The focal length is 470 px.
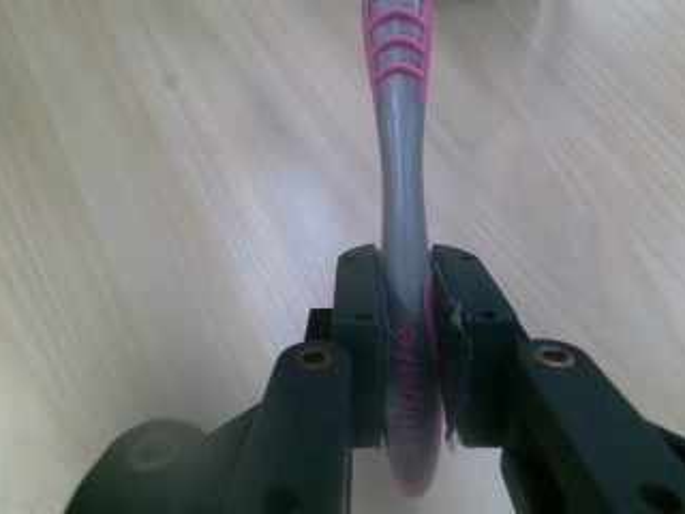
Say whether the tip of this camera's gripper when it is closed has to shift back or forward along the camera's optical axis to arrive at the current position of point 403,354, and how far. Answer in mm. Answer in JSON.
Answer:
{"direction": "back", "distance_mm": 31}

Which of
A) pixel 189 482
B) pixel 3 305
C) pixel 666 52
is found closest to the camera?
pixel 189 482

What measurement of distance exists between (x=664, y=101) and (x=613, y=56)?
0.094ft

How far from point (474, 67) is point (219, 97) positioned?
0.10 metres

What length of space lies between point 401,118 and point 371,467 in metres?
0.08

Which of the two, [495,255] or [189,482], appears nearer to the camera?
[189,482]

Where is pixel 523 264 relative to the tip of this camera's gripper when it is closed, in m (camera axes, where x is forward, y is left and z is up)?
(0.039, -0.046, 0.004)

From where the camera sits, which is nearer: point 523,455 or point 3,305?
point 523,455

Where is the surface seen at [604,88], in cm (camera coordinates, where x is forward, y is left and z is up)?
(18.4, -10.7, 6.9)

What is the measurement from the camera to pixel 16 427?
0.12m

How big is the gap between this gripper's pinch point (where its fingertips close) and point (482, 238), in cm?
5.5

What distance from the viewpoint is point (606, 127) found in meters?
0.18

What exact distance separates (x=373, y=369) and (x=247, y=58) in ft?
0.49

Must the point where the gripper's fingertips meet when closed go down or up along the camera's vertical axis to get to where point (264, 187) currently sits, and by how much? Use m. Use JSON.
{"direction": "up", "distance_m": 0.030}

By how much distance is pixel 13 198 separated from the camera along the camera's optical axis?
0.498ft

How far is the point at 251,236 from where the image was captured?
0.493 ft

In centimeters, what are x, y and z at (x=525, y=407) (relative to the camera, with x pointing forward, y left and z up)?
(6.1, -2.5, -2.0)

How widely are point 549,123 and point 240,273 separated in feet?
0.42

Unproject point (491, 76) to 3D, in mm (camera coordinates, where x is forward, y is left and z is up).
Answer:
(184, -60, 73)

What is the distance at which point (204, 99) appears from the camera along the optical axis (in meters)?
0.17

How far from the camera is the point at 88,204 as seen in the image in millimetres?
152

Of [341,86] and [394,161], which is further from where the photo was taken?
[341,86]

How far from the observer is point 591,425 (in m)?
0.05

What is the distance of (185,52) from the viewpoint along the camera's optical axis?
7.10 inches

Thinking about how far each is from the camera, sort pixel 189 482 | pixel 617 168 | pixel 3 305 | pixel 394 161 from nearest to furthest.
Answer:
1. pixel 189 482
2. pixel 394 161
3. pixel 3 305
4. pixel 617 168

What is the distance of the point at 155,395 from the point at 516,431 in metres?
0.10

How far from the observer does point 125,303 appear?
0.14m
